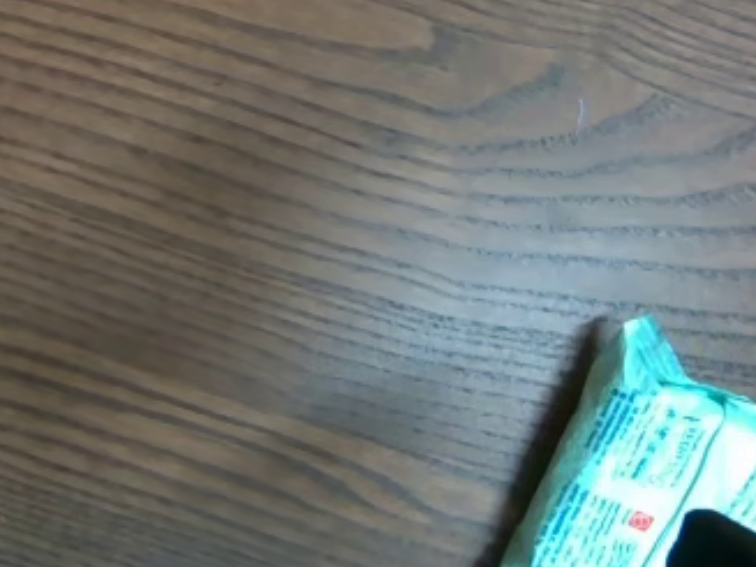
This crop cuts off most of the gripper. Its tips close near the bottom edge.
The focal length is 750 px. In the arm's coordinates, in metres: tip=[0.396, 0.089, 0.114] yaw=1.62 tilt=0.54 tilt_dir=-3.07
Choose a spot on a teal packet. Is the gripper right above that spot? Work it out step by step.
Teal packet: pixel (673, 447)
Going straight down, the gripper lands at: (305, 432)
Gap right in the picture ≈ 0.091 m
Gap up in the picture ≈ 0.001 m
Picture right, in the arm's axes = (cos(yaw), sin(yaw)) = (cos(1.62), sin(1.62)) = (-0.049, 0.999)
Picture up, in the arm's axes = (-sin(yaw), cos(yaw)) = (-0.999, -0.049)
Move = gap right * picture right + gap up * picture up = 0.091 * (-0.049, 0.999) + 0.001 * (-0.999, -0.049) = (-0.005, 0.091) m
Target = tip + move = (0.396, 0.089) + (-0.005, 0.091) = (0.391, 0.180) m
Distance to move = sqrt((-0.005)^2 + 0.091^2) = 0.091 m
Lined up (within 0.02 m)? 0.091 >= 0.02, so no
